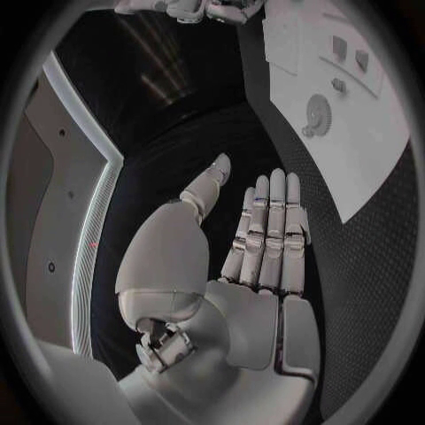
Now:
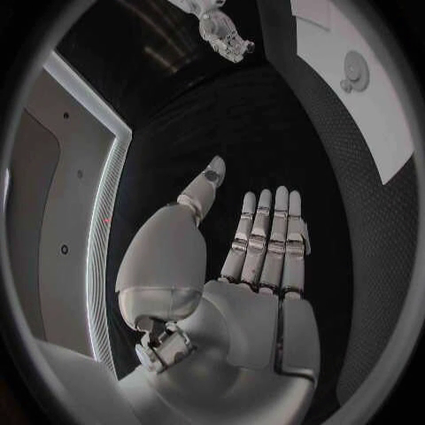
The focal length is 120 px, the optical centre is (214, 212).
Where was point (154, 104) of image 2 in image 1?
[147, 133]
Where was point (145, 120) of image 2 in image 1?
[138, 148]
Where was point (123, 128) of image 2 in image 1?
[116, 155]
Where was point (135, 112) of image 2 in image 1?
[129, 138]
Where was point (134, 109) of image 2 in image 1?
[127, 135]
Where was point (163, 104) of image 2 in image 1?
[156, 134]
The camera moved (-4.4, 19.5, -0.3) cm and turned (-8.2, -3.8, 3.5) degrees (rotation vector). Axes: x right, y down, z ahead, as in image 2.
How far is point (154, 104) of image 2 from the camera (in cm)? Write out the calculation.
In image 1: (147, 133)
Lens distortion: too large to triangulate
Depth by eye ≈ 124.9 cm
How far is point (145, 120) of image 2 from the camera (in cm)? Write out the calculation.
In image 1: (138, 148)
Lens distortion: too large to triangulate
Depth by eye ≈ 140.0 cm
